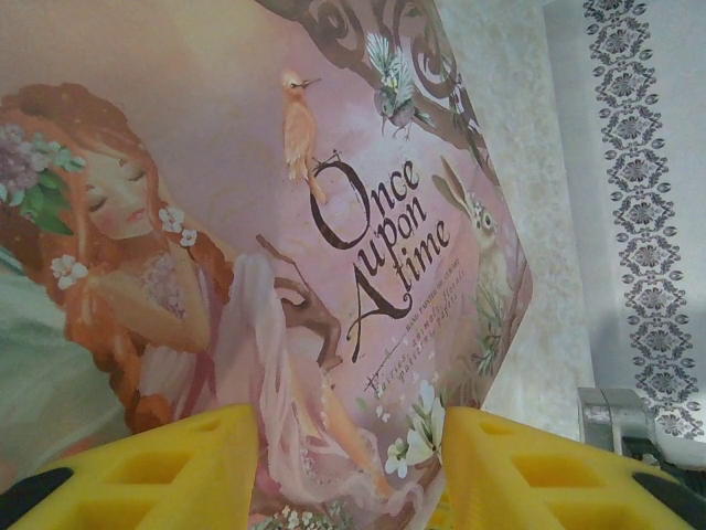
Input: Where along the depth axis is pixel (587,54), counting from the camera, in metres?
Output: 0.617 metres
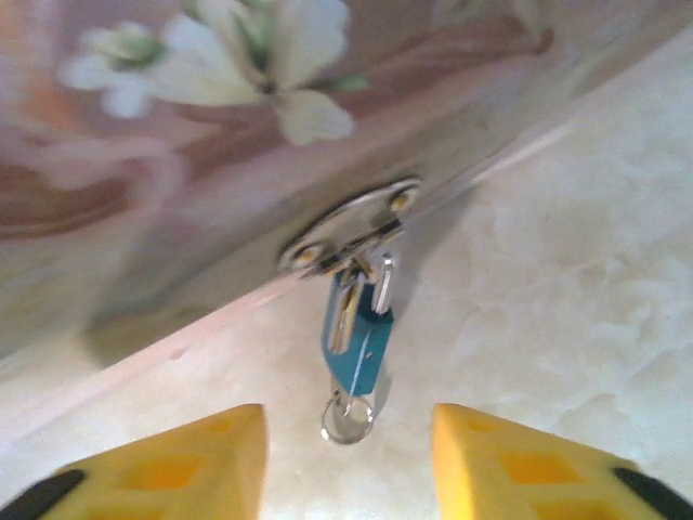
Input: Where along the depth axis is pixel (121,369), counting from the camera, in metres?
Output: 0.131 metres
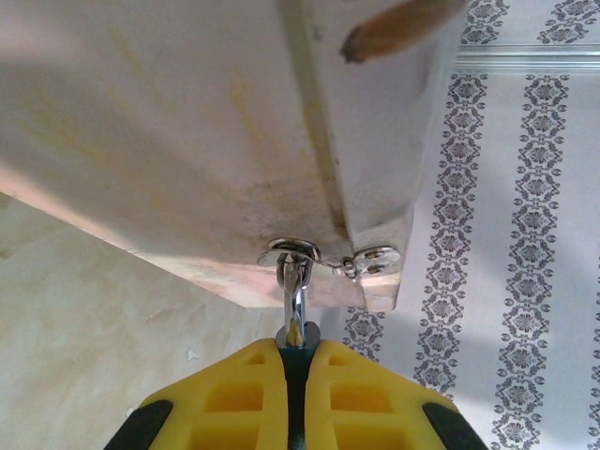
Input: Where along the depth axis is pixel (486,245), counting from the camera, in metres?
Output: 0.658 metres
